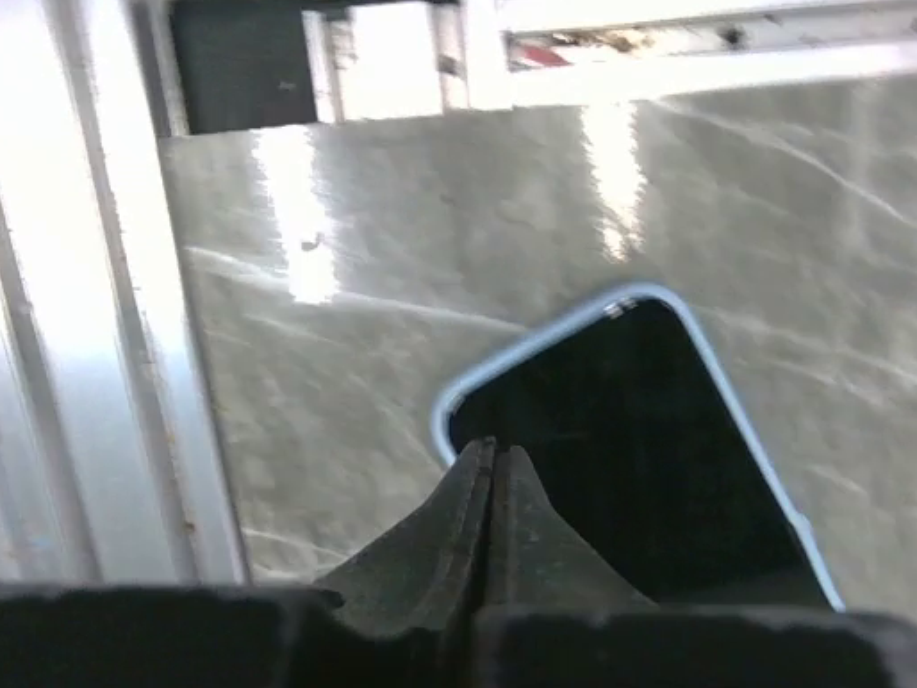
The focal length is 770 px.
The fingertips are 2.6 inches off the table.
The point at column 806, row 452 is 0.0 inches above the table.
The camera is 8.1 inches above the table.
